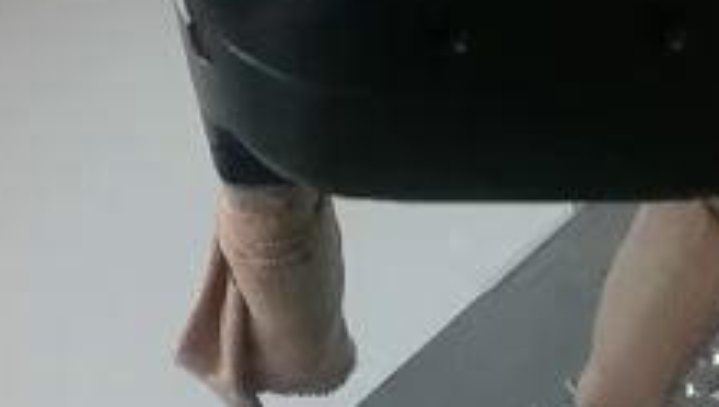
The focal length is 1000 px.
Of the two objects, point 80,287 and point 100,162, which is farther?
point 100,162

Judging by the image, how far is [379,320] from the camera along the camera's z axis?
0.377 meters

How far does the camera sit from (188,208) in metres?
0.404

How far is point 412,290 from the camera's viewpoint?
0.387 metres

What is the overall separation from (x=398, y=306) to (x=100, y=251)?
4.54 inches

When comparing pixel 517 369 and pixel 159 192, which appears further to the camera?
pixel 159 192

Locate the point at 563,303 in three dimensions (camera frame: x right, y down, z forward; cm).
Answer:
(8.1, 3.9, 39.0)

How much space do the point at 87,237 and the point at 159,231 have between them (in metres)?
0.027

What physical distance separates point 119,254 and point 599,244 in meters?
0.192

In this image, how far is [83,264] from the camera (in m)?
0.382

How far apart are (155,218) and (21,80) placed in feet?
0.308

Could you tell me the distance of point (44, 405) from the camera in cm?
34.3

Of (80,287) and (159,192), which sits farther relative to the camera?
(159,192)

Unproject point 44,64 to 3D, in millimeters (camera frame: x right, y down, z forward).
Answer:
(-135, -59, 447)

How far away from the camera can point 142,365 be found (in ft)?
1.167

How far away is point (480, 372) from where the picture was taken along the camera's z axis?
14.39 inches

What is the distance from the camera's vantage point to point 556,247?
0.407 meters

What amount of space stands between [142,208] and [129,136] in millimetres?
39

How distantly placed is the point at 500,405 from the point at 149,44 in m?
0.230

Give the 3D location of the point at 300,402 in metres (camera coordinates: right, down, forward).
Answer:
(-0.021, 0.071, 0.352)

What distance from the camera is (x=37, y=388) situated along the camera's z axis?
1.137ft
